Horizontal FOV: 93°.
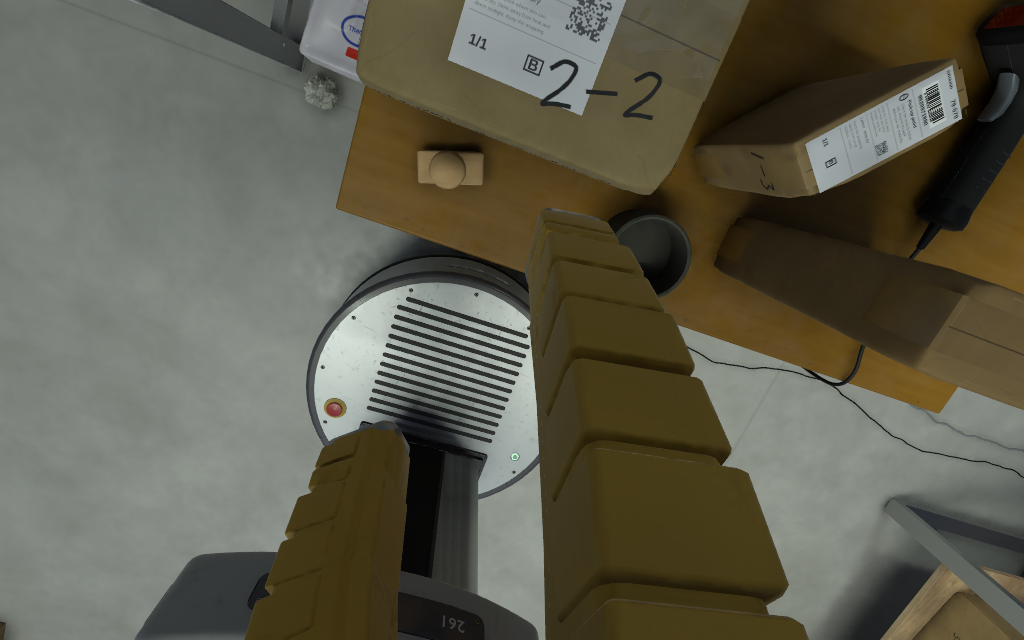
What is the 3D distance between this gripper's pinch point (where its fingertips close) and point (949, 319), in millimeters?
272

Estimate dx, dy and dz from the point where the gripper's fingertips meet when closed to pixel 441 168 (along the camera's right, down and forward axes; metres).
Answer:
(-0.060, -0.149, 0.261)

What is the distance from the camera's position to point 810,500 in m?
1.537

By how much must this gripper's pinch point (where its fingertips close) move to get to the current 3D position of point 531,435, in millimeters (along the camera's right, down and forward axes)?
(42, 236, 966)

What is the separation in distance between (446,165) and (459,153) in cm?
6.3

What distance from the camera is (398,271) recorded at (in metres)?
1.029

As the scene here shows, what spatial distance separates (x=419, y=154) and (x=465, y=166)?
6.4 centimetres

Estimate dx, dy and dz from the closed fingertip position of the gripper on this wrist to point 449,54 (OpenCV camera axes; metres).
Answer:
(-0.038, -0.175, 0.136)

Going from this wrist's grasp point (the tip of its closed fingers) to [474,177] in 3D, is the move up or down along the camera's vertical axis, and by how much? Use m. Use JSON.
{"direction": "up", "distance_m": 0.160}

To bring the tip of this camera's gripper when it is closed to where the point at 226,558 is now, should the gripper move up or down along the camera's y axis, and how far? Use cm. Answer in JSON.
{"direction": "down", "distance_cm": 16.7}

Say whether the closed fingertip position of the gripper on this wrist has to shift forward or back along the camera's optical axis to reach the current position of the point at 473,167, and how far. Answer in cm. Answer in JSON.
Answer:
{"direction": "forward", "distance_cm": 32.0}

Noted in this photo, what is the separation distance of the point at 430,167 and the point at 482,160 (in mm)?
71

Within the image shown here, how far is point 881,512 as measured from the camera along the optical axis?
5.157ft

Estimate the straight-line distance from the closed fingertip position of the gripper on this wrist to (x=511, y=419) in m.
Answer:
0.970

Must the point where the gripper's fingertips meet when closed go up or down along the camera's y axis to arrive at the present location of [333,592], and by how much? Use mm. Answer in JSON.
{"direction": "down", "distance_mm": 27}

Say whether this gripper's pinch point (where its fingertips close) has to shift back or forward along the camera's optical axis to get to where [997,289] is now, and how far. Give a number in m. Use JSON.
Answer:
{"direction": "forward", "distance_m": 0.125}

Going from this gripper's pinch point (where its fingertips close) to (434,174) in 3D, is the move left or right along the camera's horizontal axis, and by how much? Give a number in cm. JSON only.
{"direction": "left", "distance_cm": 6.7}

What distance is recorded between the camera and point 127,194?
111.4 cm

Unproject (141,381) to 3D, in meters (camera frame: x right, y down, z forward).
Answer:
(-0.961, 0.160, 1.266)

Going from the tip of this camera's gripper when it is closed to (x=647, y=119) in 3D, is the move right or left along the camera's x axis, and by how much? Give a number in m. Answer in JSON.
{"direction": "right", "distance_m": 0.079}
